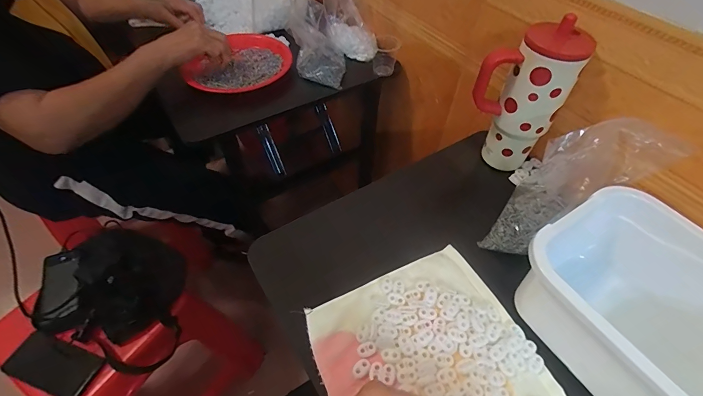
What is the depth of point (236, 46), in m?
0.768
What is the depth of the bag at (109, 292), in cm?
72.1
